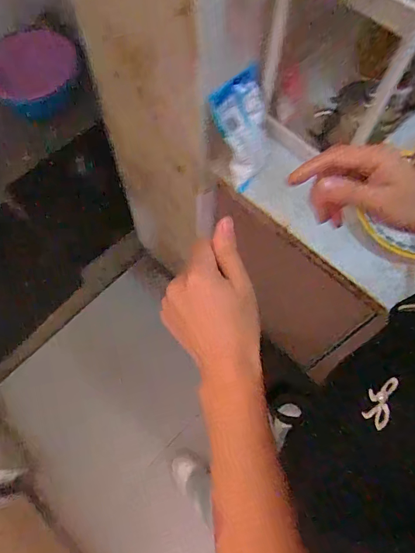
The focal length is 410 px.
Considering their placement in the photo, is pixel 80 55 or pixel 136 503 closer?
pixel 80 55

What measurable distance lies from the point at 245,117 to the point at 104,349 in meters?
0.990

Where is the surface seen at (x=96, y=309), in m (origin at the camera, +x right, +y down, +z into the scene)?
(-0.394, 0.118, 1.442)

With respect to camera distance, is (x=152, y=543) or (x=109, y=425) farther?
(x=109, y=425)

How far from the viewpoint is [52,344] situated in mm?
1349

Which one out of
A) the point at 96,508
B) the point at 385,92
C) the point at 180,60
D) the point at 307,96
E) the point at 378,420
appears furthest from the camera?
the point at 96,508

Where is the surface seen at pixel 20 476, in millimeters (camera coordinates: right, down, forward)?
(-533, 570, 1124)

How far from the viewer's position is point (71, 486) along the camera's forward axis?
1.193 meters

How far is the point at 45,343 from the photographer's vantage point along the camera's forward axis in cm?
134.6

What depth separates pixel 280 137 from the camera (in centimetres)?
73.2

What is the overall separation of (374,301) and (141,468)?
98.1cm

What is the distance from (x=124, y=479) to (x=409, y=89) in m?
1.255

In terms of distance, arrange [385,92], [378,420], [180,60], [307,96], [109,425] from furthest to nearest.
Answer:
[109,425], [307,96], [180,60], [385,92], [378,420]

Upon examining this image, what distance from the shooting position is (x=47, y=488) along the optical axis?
45.26 inches

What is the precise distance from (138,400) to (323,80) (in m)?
1.111

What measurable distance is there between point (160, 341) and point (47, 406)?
1.446 feet

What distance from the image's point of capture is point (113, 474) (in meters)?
1.269

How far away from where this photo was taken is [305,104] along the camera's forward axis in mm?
766

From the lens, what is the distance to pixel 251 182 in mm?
726

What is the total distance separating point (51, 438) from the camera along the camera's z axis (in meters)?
1.233

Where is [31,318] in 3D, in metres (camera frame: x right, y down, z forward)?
(-0.594, 0.141, 1.362)

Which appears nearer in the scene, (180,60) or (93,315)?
(180,60)

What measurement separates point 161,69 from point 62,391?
104.9 centimetres
